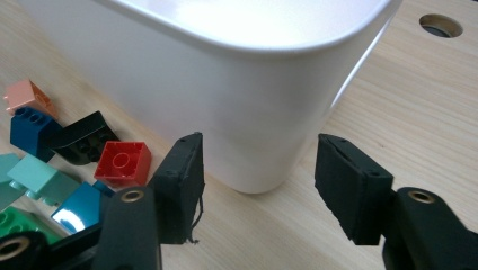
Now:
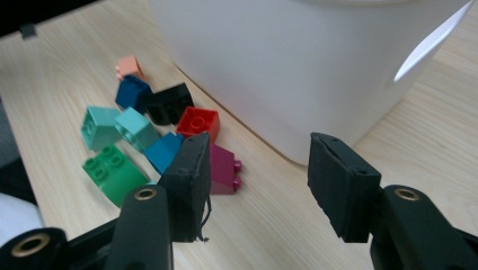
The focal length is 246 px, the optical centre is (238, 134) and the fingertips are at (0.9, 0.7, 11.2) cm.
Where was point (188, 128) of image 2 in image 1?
[112, 169]
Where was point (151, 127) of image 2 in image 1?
[62, 176]
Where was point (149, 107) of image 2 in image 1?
[56, 148]
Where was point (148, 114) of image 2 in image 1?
[58, 155]
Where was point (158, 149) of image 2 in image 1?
[78, 200]
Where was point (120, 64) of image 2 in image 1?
[8, 93]
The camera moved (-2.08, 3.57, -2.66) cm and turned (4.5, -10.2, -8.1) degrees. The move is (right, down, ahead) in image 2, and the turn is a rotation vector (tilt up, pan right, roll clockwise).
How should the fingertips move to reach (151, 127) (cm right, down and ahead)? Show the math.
Match in image 1: (62, 176)
Lens distortion: small
With the camera's turn undone = (62, 176) rotated by (-4.5, 10.2, 8.1) degrees = (115, 171)
Disparity in y = 171 - 127 = 44 px
Pixels from centre = 171 - 134 = 37 px
Depth = (focal length * move down - pixels from centre * move ahead) / disparity = (246 * 3.57 - 37 * (-2.66)) / 44 = (878.22 - (-98.42)) / 44 = 976.64 / 44 = 22.2 cm
Right of the camera = (x - centre x) * depth / focal length = (151 - 238) * 22.2 / 246 = -7.9 cm
Down from the camera = (y - centre y) * depth / focal length = (127 - 134) * 22.2 / 246 = -0.6 cm
From the fingertips = (right, down, depth) - fingertips = (-7.9, -0.6, 22.2) - (0.9, 0.7, 11.2) = (-8.8, -1.3, 11.0) cm
Between the fingers? no
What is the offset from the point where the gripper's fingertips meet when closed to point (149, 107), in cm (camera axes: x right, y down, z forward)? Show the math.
Match in image 1: (56, 148)
Lens distortion: small
With the camera's turn undone = (56, 148) rotated by (-4.5, 10.2, 8.1) degrees = (114, 145)
Disparity in y = 145 - 107 = 38 px
Pixels from centre = 145 - 134 = 11 px
Depth = (focal length * move down - pixels from centre * move ahead) / disparity = (246 * 3.57 - 11 * (-2.66)) / 38 = (878.22 - (-29.26)) / 38 = 907.48 / 38 = 23.9 cm
Right of the camera = (x - centre x) * depth / focal length = (149 - 238) * 23.9 / 246 = -8.6 cm
Down from the camera = (y - centre y) * depth / focal length = (107 - 134) * 23.9 / 246 = -2.6 cm
From the fingertips = (right, down, depth) - fingertips = (-8.6, -2.6, 23.9) - (0.9, 0.7, 11.2) = (-9.5, -3.3, 12.7) cm
Between the fingers? no
